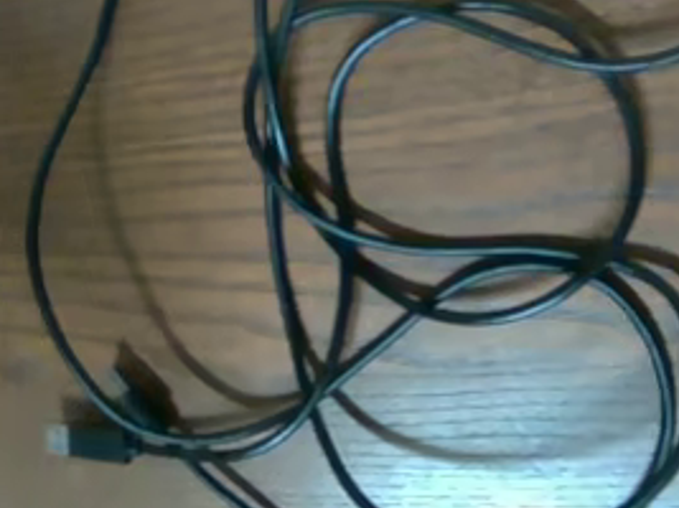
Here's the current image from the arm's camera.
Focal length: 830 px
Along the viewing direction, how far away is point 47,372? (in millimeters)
Its depth is about 347 mm.
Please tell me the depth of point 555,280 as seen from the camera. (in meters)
0.272 m or so.
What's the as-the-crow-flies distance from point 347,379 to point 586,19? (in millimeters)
approx 145 mm
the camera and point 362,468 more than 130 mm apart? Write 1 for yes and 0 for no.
1
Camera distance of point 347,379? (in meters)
0.297 m.
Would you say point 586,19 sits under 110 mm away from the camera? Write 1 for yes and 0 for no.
0
